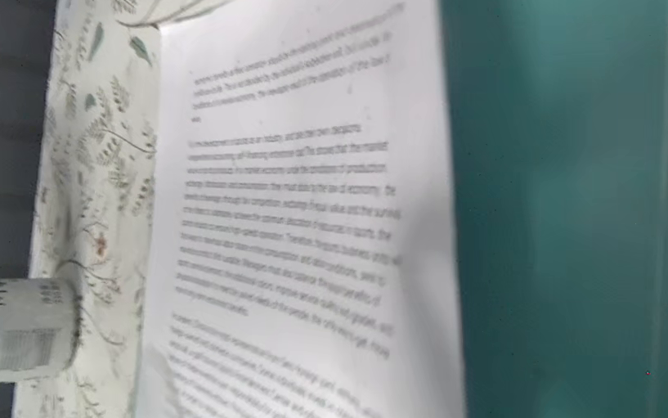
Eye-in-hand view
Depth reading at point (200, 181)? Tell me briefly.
The depth is 24.6 cm.
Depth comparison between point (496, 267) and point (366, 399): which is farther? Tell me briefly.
Point (366, 399) is the farther one.
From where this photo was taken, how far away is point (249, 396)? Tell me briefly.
Maybe 20.7 cm.
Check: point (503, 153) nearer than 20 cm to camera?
Yep
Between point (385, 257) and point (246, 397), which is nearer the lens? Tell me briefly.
Point (385, 257), I think.
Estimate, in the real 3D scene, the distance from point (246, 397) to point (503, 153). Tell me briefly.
Looks like 13.0 cm.
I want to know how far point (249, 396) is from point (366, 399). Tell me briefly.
Around 6.3 cm, point to point.
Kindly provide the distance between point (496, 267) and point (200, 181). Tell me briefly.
Straight line: 15.3 cm.
